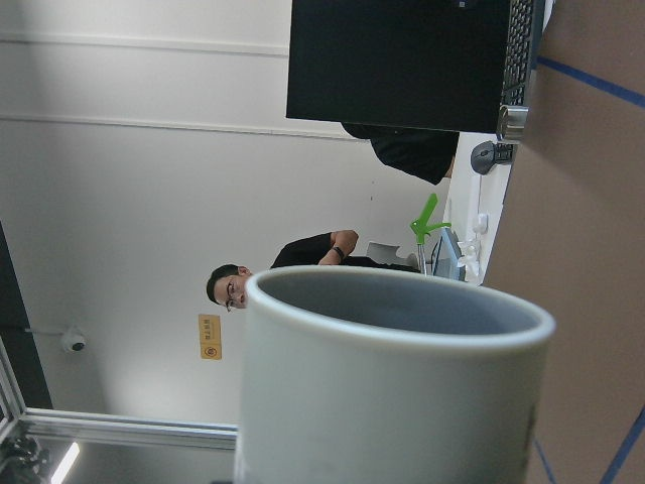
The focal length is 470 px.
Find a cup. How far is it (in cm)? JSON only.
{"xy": [386, 375], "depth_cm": 10.6}
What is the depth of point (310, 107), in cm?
68.5
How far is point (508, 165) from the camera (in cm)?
99.1
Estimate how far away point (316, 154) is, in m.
2.71
